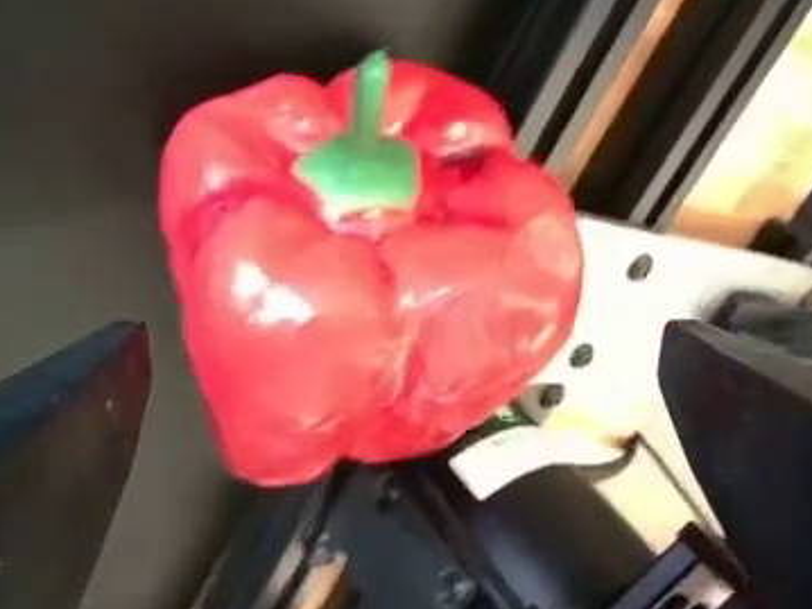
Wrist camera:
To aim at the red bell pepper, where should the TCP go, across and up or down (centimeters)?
0.9 centimetres to the left, 1.3 centimetres up
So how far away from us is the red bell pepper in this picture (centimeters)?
around 10.2 centimetres
